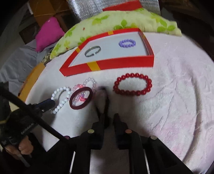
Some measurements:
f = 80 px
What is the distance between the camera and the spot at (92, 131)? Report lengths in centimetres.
Estimated at 8.0 cm.

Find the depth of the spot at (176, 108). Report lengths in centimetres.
It's 9.9 cm away.

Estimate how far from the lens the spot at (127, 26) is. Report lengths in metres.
0.287 m, roughly.

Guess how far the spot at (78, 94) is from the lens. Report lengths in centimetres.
Its depth is about 17.0 cm.

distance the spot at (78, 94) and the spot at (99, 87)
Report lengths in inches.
It comes to 2.0 in.

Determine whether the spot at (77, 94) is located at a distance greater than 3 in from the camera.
Yes

